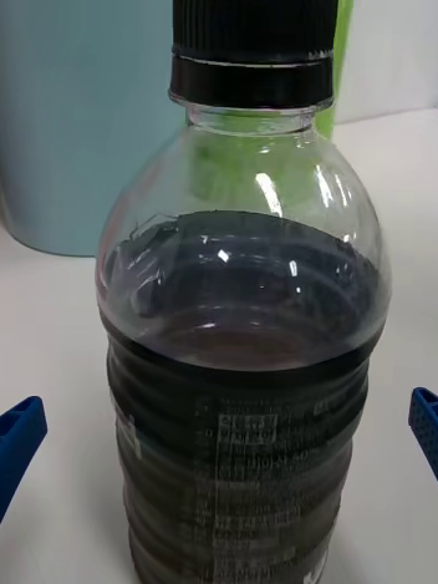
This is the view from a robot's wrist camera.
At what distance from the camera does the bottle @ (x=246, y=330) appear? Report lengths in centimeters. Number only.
9.2
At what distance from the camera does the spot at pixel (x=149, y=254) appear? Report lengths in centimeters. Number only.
9.9
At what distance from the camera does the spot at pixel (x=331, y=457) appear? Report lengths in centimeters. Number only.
11.9
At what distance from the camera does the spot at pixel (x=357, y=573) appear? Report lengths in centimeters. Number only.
17.5
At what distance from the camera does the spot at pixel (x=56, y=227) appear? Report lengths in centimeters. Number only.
35.2
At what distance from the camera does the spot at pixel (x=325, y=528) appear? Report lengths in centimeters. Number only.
14.2
